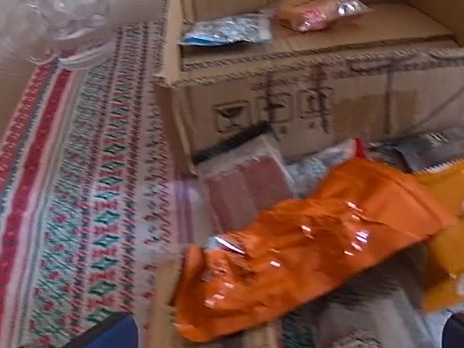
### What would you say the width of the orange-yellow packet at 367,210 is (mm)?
About 46 mm across.

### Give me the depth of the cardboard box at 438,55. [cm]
The depth is 25.5 cm.

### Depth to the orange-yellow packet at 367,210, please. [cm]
Somewhere near 21.5 cm.

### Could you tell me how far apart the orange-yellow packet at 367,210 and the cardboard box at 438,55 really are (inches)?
I get 4.3 in.

